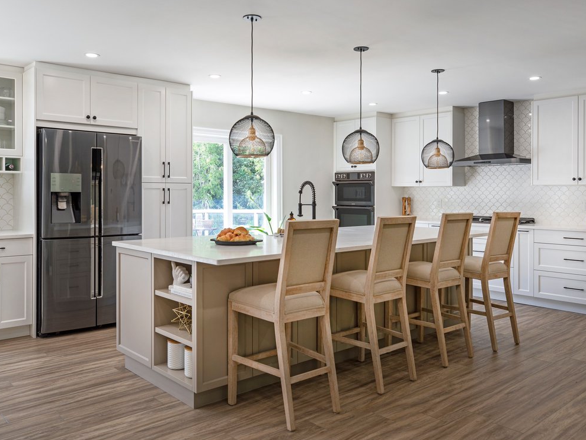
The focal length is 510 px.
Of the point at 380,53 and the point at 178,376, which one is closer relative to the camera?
the point at 178,376

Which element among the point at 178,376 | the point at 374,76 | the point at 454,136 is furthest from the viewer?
the point at 454,136

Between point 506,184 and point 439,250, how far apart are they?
10.8 ft

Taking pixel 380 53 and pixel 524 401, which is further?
pixel 380 53

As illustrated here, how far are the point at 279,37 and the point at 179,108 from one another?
1842 mm

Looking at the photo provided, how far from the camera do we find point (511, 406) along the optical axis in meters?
2.96

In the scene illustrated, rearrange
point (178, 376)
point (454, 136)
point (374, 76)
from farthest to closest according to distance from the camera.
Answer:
point (454, 136)
point (374, 76)
point (178, 376)

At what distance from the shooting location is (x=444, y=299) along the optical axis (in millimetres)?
4597

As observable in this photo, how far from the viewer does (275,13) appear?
10.7 ft

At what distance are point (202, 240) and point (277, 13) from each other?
162 centimetres

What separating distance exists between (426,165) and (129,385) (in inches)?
131

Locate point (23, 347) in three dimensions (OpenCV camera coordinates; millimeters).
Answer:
(-2156, 1023, 4045)

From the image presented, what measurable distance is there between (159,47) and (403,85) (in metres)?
2.63

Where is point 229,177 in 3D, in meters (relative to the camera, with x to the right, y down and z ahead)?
(-0.83, -0.56, 6.60)

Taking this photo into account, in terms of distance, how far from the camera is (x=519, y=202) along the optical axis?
6.37m

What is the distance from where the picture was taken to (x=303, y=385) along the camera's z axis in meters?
3.24

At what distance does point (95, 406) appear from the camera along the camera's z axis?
2.89 meters

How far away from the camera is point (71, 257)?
4.43m

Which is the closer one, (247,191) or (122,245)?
(122,245)

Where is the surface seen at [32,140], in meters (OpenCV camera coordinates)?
(-2.24, -0.68, 4.33)

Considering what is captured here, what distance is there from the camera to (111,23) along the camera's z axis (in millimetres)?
3395

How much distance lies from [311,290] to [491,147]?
4258 millimetres

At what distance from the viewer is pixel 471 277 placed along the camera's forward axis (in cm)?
426
